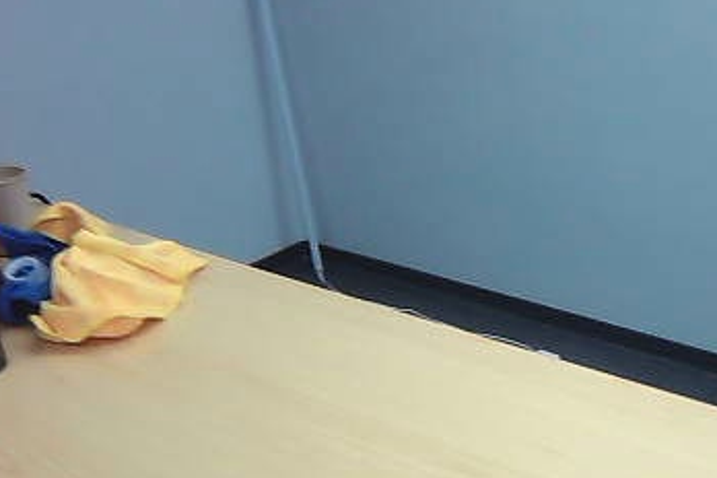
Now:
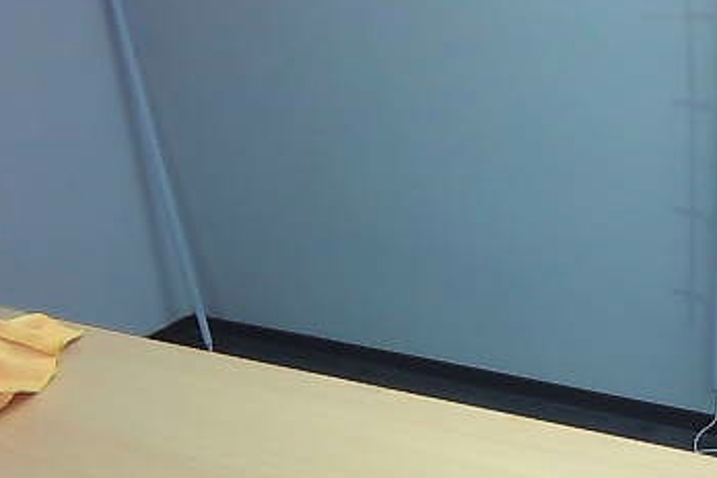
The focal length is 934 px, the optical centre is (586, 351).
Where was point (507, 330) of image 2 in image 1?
[609, 279]
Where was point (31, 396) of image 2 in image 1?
[160, 322]
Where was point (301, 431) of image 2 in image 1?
[411, 378]
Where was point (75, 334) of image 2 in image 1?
[201, 263]
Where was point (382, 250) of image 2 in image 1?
[490, 190]
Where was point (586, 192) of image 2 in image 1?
[700, 144]
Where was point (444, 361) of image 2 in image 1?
[543, 305]
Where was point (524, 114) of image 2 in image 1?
[643, 60]
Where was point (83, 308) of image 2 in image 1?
[205, 229]
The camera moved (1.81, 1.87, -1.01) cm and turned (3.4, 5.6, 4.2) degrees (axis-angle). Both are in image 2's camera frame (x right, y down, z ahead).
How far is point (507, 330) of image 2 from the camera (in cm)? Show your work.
In image 1: (609, 279)
Lens distortion: small
Corrected for the turn = (609, 279) rotated by (-3.4, -5.6, -4.2) degrees = (514, 336)
Parallax in x = 514 - 507 = 7 px, too small to triangulate
Depth by eye ≈ 255.4 cm
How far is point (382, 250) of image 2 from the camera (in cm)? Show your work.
In image 1: (490, 190)
Lens distortion: small
Corrected for the turn = (490, 190) rotated by (-3.4, -5.6, -4.2) degrees = (388, 255)
Parallax in x = 388 - 382 = 6 px, too small to triangulate
Depth by eye ≈ 259.5 cm
